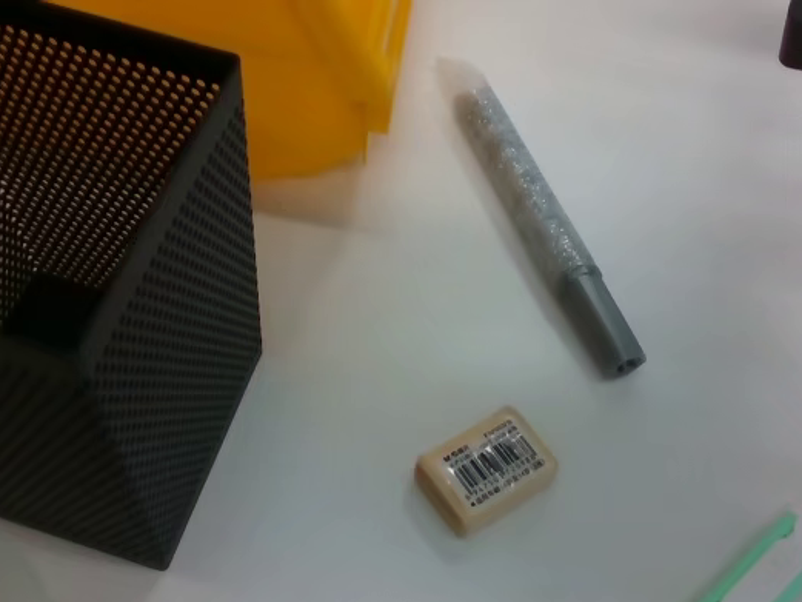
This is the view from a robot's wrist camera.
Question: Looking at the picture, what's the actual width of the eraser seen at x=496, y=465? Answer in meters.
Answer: 0.023 m.

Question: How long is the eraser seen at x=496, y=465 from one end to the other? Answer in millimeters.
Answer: 33 mm.

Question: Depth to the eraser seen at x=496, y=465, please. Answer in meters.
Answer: 0.245 m.

